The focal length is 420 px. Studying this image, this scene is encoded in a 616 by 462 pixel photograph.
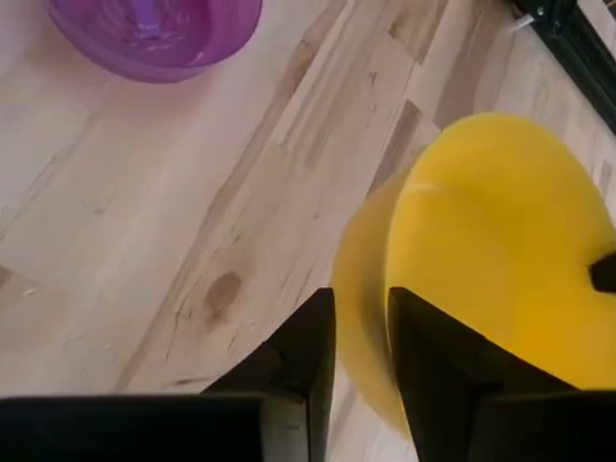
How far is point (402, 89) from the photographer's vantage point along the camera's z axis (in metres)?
0.364

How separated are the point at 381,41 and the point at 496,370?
35.1cm

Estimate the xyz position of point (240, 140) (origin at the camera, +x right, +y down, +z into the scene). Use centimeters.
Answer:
(-4.5, -6.0, 28.1)

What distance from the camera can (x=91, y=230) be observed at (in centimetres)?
23.0

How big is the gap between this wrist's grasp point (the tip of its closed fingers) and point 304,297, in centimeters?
18.5

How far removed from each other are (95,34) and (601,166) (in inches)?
23.22

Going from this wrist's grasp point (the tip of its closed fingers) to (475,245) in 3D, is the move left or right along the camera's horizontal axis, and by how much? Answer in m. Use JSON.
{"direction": "right", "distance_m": 0.054}

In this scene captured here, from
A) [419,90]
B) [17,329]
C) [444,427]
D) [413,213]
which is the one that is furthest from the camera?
[419,90]

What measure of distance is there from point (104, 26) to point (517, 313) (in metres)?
0.267

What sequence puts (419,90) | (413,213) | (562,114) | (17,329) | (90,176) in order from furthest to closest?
1. (562,114)
2. (419,90)
3. (90,176)
4. (17,329)
5. (413,213)

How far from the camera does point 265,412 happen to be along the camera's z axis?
3.5 centimetres

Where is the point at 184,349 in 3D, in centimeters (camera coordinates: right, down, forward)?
(-7.2, 6.9, 24.7)

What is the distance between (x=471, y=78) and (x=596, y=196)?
29.8 centimetres

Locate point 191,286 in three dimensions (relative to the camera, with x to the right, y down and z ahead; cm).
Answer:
(-6.9, 3.3, 25.3)

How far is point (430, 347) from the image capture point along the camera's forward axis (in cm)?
7.4

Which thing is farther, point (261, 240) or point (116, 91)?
point (261, 240)

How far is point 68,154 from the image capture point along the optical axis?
9.03 inches

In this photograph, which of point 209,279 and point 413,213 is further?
point 209,279

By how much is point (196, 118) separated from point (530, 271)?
210 millimetres

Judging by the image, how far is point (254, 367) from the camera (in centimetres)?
6.5

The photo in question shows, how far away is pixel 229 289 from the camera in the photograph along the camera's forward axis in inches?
10.41

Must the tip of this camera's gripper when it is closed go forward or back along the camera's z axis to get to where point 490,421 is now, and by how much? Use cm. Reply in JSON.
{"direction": "back", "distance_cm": 5.5}

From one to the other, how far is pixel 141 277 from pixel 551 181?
0.211 meters

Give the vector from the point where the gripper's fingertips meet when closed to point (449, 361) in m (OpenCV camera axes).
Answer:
(0.007, 0.002, -0.042)

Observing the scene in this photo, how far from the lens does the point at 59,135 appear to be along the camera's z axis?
22.8cm

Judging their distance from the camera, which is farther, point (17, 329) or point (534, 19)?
point (534, 19)

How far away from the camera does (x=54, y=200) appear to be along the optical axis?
0.223 m
